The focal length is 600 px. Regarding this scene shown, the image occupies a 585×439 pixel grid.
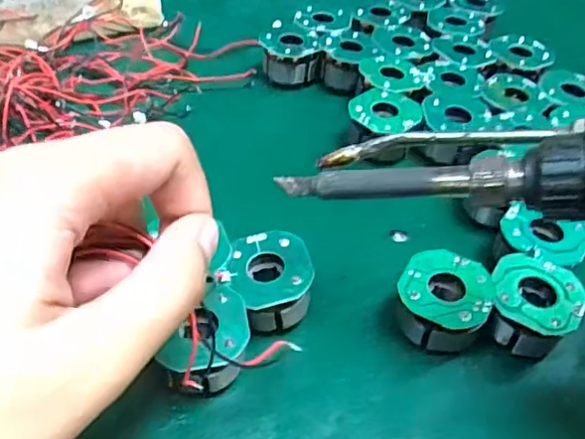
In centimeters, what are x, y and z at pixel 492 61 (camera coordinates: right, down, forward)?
(10.1, -8.0, 30.7)

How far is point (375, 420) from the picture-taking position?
18.9 cm

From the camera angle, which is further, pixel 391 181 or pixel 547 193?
pixel 391 181

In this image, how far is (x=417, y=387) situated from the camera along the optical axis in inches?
7.79

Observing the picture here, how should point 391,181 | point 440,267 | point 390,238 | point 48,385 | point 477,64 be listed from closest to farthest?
point 48,385 → point 391,181 → point 440,267 → point 390,238 → point 477,64

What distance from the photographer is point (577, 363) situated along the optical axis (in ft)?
0.679

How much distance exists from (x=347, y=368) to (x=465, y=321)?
4.1cm

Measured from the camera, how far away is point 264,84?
12.38 inches

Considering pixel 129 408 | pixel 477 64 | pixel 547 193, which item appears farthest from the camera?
pixel 477 64

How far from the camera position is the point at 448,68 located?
0.297 metres

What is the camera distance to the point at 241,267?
0.203 m

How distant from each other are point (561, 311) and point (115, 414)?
0.144m

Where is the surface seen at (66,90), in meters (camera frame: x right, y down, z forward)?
(-0.105, -0.059, 0.277)

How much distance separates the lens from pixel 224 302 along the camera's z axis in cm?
19.1

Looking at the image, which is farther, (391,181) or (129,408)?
(129,408)

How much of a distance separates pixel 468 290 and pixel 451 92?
118 millimetres

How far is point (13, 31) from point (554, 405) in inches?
11.81

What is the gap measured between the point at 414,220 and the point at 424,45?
0.110 m

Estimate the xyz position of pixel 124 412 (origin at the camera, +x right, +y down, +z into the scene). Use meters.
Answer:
(-0.051, 0.059, 0.183)

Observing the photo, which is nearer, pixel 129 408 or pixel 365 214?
pixel 129 408

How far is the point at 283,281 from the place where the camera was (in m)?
0.198

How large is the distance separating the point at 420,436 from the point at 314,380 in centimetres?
3.7

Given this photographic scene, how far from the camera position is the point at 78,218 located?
0.408ft
